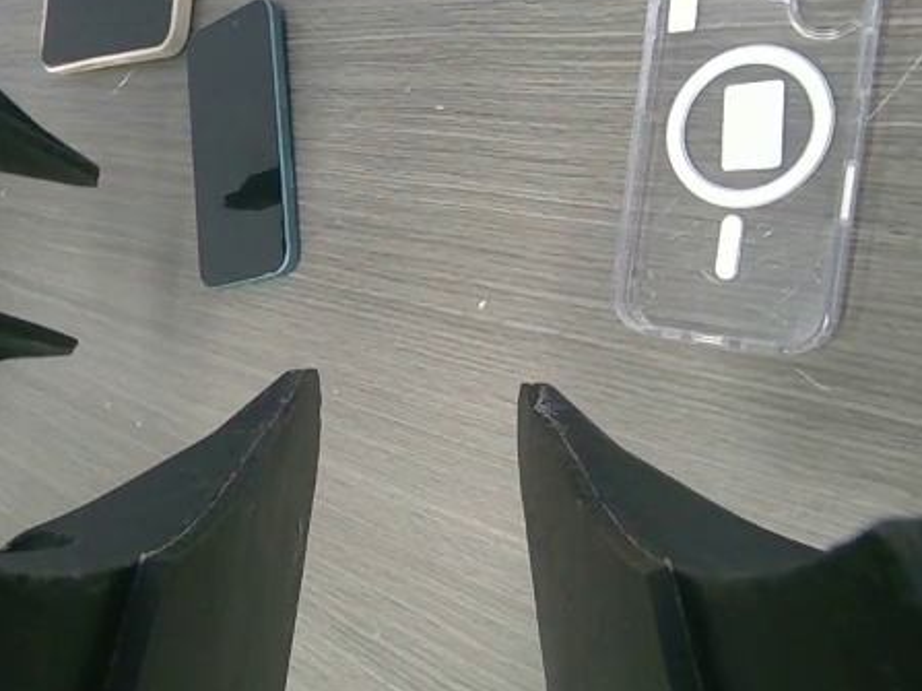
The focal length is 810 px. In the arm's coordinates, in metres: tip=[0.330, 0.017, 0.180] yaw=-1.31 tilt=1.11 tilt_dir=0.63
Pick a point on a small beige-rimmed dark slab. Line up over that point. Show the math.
Small beige-rimmed dark slab: at (118, 1)
Spot straight below the gripper: (699, 401)
Error right in the image ~ -0.341 m
Error up in the image ~ 0.242 m
Image right, in the arm's axes = (cos(yaw), sin(yaw)) = (cos(-1.31), sin(-1.31)) = (0.258, -0.966)
Image up, in the arm's axes = (-sin(yaw), cos(yaw)) = (0.966, 0.258)
Move = error right * image right + error up * image up = -0.341 * (0.258, -0.966) + 0.242 * (0.966, 0.258) = (0.146, 0.392) m
New position = tip + move = (0.330, 0.017) + (0.146, 0.392) = (0.476, 0.409) m
Length of the move = sqrt(0.146**2 + 0.392**2) = 0.418 m
Lined up before the move (within 0.02 m)? 0.418 >= 0.02, so no
